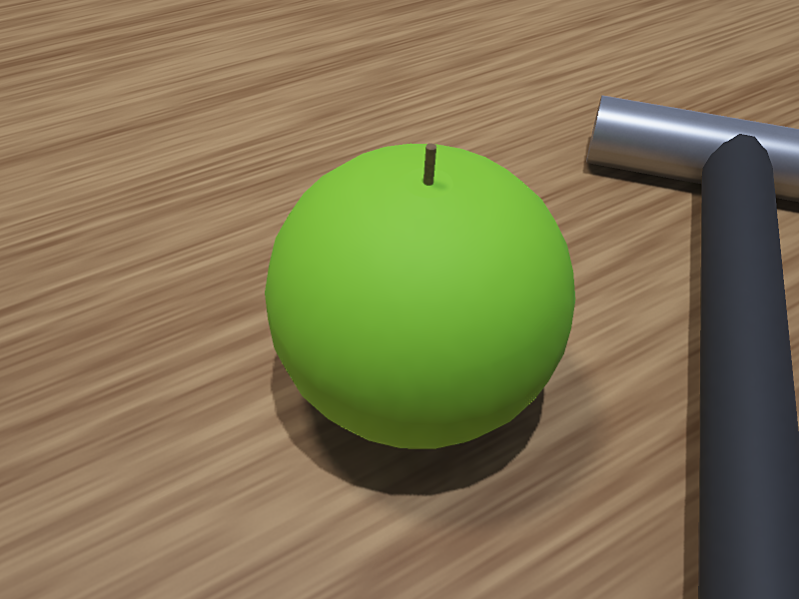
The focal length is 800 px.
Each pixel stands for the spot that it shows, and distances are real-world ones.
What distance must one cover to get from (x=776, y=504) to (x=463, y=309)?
89 millimetres

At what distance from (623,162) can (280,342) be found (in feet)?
0.575

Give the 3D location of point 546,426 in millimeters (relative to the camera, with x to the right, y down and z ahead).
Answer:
(43, 37, 234)

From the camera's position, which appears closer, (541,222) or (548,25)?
(541,222)

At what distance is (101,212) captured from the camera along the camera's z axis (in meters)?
0.294

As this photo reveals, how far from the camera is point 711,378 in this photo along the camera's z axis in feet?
0.737

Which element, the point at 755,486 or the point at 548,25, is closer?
the point at 755,486

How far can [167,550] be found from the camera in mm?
203

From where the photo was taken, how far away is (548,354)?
194 mm

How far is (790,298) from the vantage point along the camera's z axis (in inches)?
10.85

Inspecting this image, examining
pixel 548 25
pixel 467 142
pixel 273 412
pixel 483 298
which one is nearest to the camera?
pixel 483 298

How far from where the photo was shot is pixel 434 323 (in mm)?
176

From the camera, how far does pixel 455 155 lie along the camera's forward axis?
20.1 centimetres

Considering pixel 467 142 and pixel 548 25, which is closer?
pixel 467 142

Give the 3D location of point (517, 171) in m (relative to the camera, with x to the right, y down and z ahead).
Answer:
(0.047, -0.051, 0.321)

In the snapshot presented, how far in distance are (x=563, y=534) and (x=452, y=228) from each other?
89 mm

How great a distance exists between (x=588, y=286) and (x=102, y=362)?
0.161 m

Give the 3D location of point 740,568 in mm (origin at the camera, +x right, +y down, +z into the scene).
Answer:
(77, 60, 180)

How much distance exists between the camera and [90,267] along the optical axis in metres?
0.273

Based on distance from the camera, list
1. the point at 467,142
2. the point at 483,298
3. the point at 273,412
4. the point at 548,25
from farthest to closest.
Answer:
the point at 548,25 > the point at 467,142 > the point at 273,412 > the point at 483,298

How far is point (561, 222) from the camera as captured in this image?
0.983ft

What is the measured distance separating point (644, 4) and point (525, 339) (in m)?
0.315

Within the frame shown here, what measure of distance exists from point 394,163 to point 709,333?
4.38 inches
